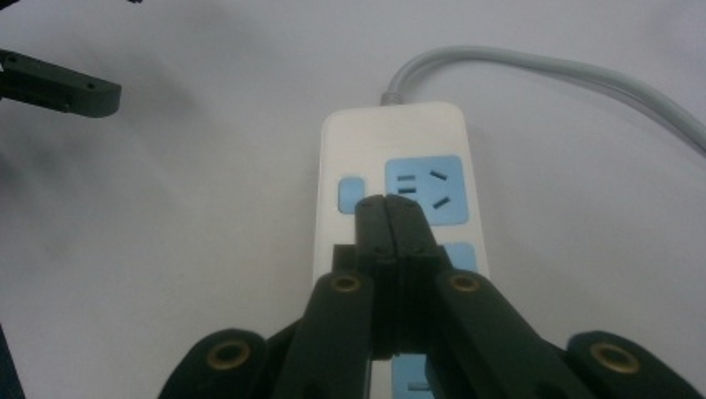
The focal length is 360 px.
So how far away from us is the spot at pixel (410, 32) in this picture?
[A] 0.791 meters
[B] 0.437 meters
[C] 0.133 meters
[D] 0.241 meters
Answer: D
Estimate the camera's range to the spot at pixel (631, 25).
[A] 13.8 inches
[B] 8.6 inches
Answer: B
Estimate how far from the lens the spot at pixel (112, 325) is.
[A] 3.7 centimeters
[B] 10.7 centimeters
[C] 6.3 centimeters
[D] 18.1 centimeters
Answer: D
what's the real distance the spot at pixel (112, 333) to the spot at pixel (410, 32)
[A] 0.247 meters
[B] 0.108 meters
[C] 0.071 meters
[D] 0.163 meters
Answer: A
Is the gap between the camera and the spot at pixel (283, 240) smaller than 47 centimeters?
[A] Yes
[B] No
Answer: A
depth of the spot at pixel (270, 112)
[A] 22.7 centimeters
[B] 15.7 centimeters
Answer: A
